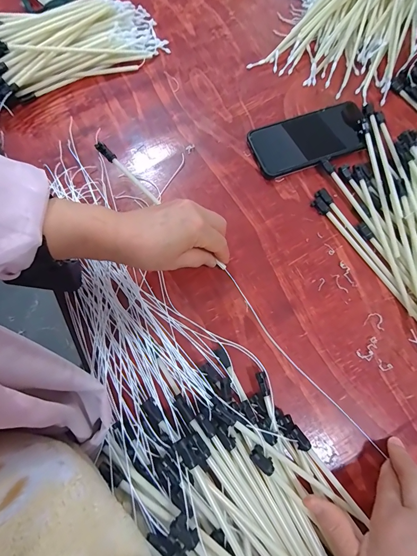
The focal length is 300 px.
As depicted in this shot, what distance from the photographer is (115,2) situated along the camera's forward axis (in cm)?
45.9

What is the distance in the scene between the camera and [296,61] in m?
0.47

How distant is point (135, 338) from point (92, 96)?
361 mm

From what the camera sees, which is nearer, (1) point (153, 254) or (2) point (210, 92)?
(1) point (153, 254)

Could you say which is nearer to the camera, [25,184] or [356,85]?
[25,184]

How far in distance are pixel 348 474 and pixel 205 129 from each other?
1.495ft

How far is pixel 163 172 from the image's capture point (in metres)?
0.41

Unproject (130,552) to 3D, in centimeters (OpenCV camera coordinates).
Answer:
(-5.0, 17.6, 19.3)

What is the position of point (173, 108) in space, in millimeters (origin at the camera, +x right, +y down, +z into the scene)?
(-52, -248, 439)

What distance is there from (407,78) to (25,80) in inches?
21.42

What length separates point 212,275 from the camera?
36.3 cm

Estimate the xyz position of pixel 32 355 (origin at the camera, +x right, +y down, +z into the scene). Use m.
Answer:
(-0.113, 0.050, 0.193)

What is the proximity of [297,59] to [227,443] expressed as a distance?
540 millimetres

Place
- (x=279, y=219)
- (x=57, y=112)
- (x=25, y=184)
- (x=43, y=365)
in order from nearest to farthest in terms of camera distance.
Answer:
1. (x=43, y=365)
2. (x=25, y=184)
3. (x=279, y=219)
4. (x=57, y=112)

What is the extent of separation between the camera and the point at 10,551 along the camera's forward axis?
0.14 m

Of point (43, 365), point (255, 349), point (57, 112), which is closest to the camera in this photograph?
point (43, 365)

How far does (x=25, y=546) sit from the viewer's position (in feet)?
0.49

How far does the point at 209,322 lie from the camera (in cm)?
34.8

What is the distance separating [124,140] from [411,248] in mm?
393

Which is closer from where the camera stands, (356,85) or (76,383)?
(76,383)

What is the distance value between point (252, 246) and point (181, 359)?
0.532 ft

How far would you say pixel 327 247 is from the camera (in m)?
0.38

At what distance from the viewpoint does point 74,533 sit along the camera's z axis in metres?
0.17
